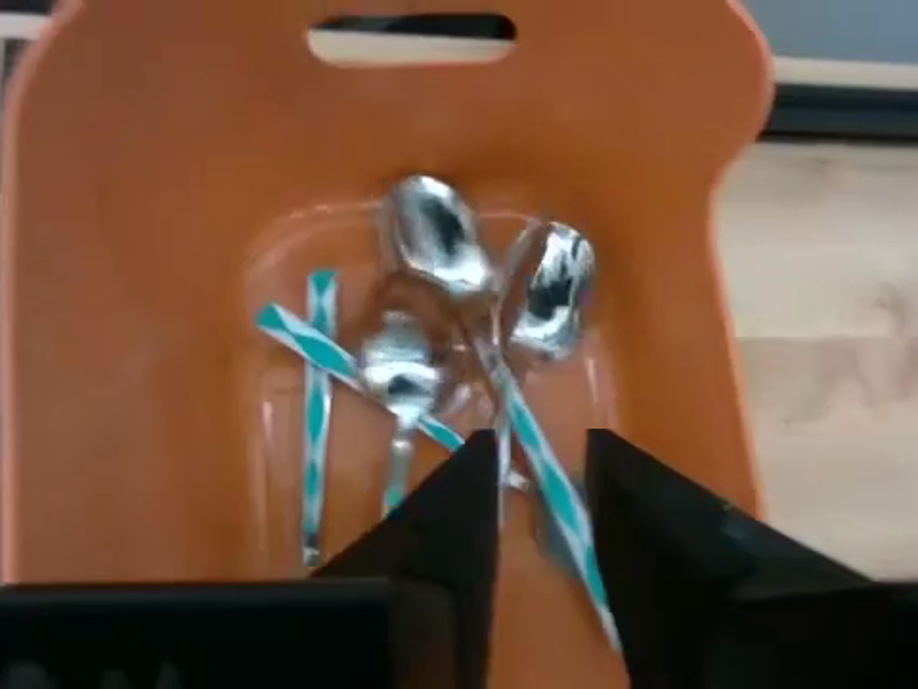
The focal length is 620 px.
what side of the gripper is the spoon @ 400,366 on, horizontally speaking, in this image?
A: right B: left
B: left
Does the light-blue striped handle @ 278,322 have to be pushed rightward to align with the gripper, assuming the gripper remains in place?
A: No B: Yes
B: Yes
